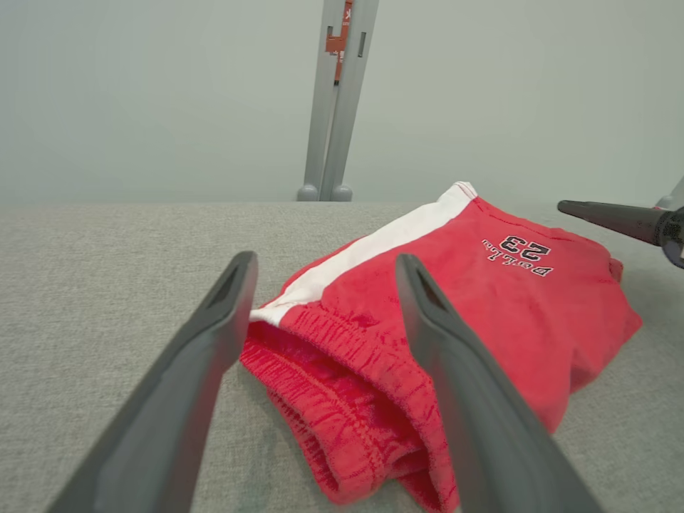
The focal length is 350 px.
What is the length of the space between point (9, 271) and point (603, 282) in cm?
42.1

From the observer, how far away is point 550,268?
29.1 centimetres

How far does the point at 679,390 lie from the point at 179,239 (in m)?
0.356

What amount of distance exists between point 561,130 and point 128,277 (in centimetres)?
81.9

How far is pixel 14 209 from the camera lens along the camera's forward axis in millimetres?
265

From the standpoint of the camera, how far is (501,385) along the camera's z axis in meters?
0.068

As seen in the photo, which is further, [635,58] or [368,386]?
[635,58]

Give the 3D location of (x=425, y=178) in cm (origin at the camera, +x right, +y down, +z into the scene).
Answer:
(16.8, -15.9, 71.2)

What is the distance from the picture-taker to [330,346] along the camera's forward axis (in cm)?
14.6

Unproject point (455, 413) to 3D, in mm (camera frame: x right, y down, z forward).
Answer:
(22, 31, 71)

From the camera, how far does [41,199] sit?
528mm

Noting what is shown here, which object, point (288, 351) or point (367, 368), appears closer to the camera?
point (367, 368)

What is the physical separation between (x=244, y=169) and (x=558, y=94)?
0.606m

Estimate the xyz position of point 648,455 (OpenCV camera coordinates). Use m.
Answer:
(0.161, 0.105, 0.189)

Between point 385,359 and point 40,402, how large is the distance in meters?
0.161

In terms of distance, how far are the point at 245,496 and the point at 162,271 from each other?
15.1 cm

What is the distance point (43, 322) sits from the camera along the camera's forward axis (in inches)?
7.18

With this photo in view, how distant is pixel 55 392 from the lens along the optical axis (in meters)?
0.155

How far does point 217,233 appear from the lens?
0.278 meters

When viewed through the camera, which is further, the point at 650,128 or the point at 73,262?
the point at 650,128

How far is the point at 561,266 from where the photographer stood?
29.2 centimetres

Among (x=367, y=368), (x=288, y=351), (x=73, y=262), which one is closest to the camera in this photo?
(x=367, y=368)

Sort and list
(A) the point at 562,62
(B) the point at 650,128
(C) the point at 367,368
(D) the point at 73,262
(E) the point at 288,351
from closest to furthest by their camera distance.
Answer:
1. (C) the point at 367,368
2. (E) the point at 288,351
3. (D) the point at 73,262
4. (A) the point at 562,62
5. (B) the point at 650,128
